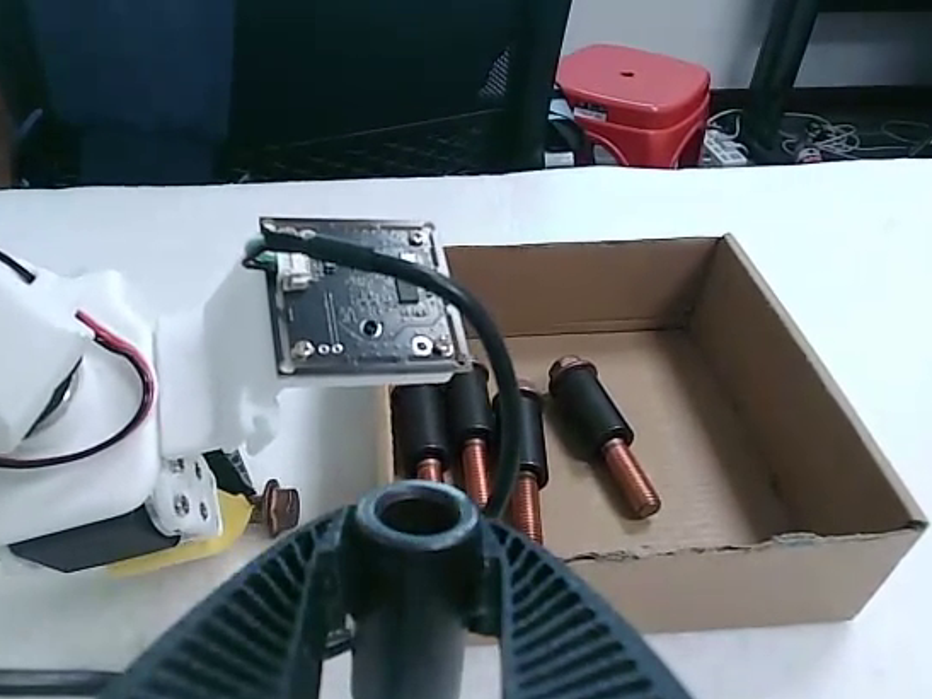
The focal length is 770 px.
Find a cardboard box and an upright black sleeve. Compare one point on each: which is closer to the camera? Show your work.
Cardboard box: at (765, 571), depth ≈ 22.0 cm
Upright black sleeve: at (416, 623), depth ≈ 12.0 cm
Compare the depths: 12.0 < 22.0
Closer to the camera: upright black sleeve
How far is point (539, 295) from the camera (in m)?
0.327
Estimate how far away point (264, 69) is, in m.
0.583
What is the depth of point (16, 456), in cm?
16.3
